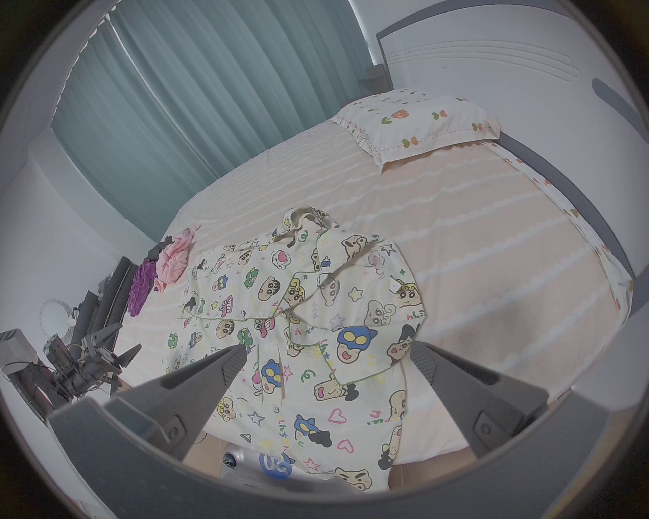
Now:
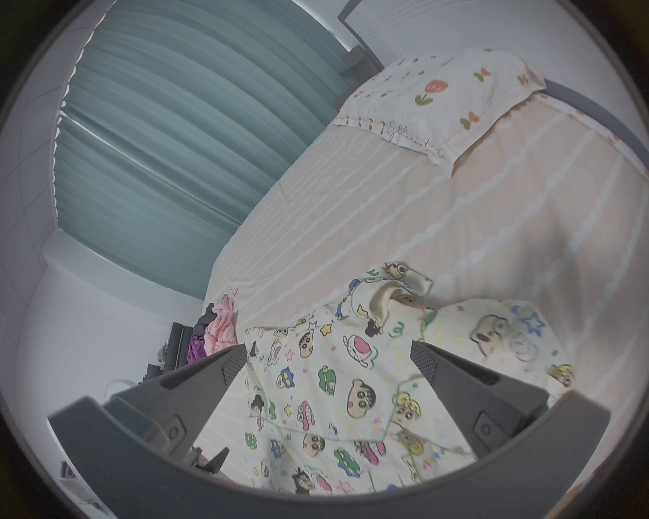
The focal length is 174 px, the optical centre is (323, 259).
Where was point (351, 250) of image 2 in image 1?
[299, 203]
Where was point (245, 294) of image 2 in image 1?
[207, 229]
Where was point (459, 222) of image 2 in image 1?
[370, 198]
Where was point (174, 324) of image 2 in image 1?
[123, 259]
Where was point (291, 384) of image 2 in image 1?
[223, 286]
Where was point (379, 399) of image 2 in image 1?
[281, 289]
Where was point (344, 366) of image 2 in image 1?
[266, 269]
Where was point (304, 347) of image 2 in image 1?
[243, 259]
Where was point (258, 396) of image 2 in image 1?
[192, 298]
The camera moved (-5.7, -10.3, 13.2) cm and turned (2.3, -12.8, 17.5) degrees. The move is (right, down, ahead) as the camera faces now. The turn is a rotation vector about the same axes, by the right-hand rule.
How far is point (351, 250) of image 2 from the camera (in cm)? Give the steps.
Match in image 1: (299, 203)
Lens distortion: small
With the camera's turn undone = (299, 203) rotated by (-2.3, 12.8, -17.5) degrees = (323, 215)
Disparity in y = 215 - 250 = -35 px
Pixels from centre = 215 - 259 = -44 px
Depth = (focal length * move down - pixels from centre * move ahead) / disparity = (174 * (-10.3) - (-44) * 13.2) / (-35) = (-1792.2 - (-580.8)) / (-35) = -1211.4 / (-35) = 34.6 cm
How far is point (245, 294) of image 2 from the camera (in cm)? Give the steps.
Match in image 1: (207, 229)
Lens distortion: too large to triangulate
Estimated depth: about 62.1 cm
